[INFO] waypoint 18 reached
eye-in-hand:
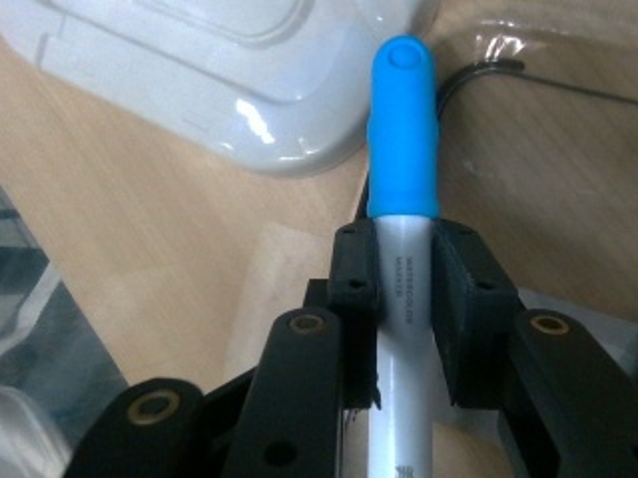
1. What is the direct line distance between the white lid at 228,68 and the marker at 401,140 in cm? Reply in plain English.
That's roughly 8 cm.
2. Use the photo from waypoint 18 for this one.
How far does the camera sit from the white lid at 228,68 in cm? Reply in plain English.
15 cm or so.
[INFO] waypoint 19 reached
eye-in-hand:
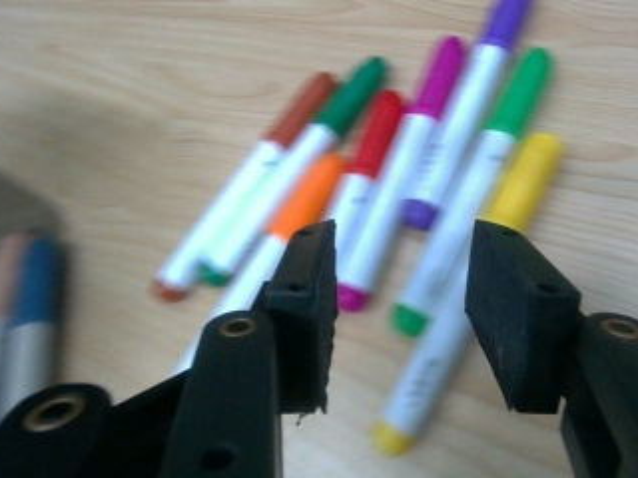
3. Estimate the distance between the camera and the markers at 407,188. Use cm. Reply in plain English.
Depth: 18 cm.
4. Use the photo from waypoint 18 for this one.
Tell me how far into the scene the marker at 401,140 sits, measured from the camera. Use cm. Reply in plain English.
10 cm.
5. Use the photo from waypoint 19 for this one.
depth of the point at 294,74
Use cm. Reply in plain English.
Looks like 24 cm.
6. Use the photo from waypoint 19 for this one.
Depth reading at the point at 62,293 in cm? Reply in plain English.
24 cm from the camera.
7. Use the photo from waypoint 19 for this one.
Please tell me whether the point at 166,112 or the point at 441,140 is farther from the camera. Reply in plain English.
Farther: the point at 166,112
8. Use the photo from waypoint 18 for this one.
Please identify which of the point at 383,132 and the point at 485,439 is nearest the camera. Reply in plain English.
The point at 383,132, it seems.
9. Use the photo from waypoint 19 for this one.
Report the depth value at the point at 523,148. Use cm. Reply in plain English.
Looks like 16 cm.
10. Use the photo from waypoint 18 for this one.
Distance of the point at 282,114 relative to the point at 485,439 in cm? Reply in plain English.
That's roughly 13 cm.
